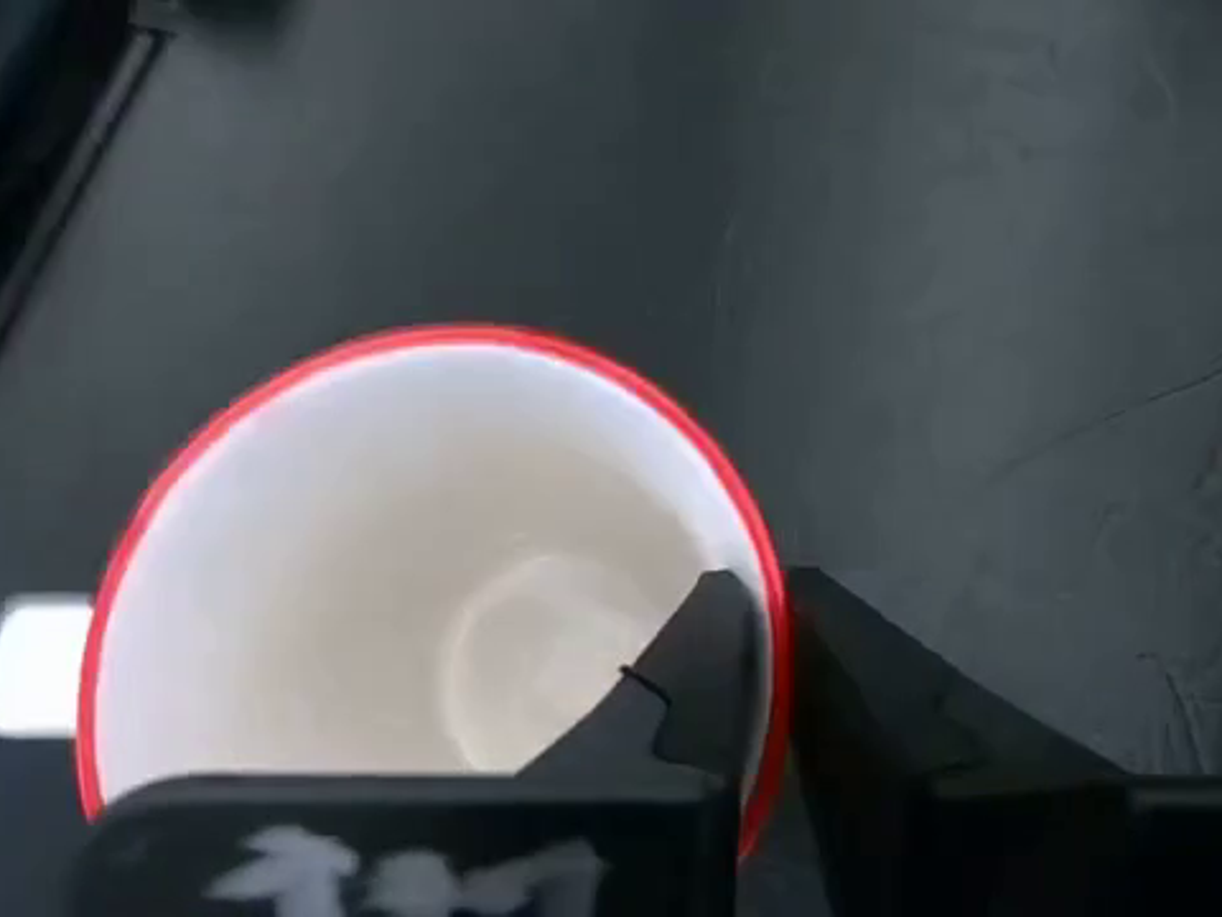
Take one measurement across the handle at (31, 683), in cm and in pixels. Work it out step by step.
Actual size: about 3.4 cm
Edge pixels: (24, 738), (43, 594)
Apparent size = sqrt((43 - 24)^2 + (738 - 594)^2) = 145 px
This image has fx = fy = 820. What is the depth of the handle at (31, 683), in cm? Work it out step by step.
Depth = focal length * actual size / apparent size = 820 * 3.4 / 145 = 19.2 cm
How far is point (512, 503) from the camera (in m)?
0.141
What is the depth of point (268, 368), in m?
0.212
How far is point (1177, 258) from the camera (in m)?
0.204
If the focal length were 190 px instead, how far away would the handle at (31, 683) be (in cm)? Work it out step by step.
Depth = focal length * actual size / apparent size = 190 * 3.4 / 145 = 4.5 cm
